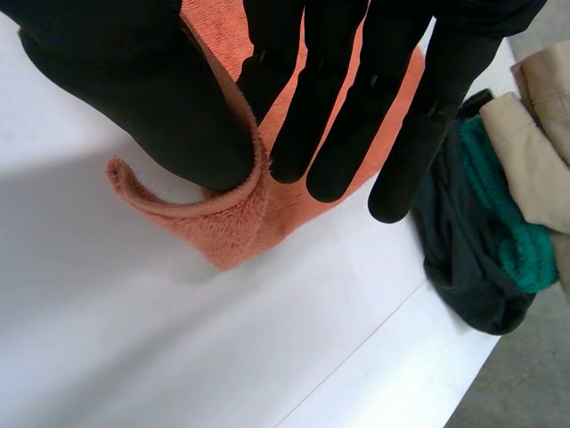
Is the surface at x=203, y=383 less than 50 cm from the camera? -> yes
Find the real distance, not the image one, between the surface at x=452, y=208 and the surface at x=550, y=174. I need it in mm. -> Looks like 77 mm.
